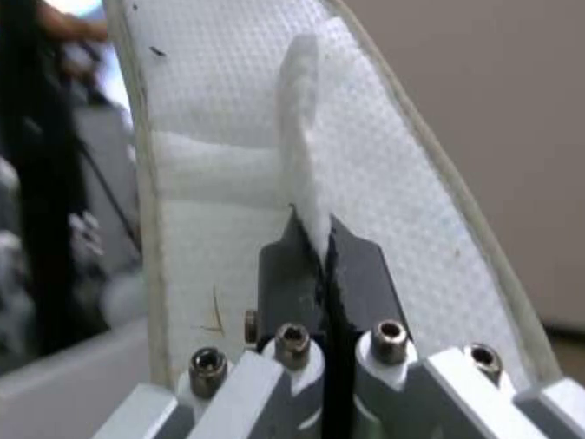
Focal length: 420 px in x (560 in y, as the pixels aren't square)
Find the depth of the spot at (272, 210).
167mm.
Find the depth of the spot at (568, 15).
1334mm.
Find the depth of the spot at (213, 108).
178mm.
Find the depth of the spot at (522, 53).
1439mm.
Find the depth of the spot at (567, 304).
1444mm.
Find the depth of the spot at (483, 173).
1584mm.
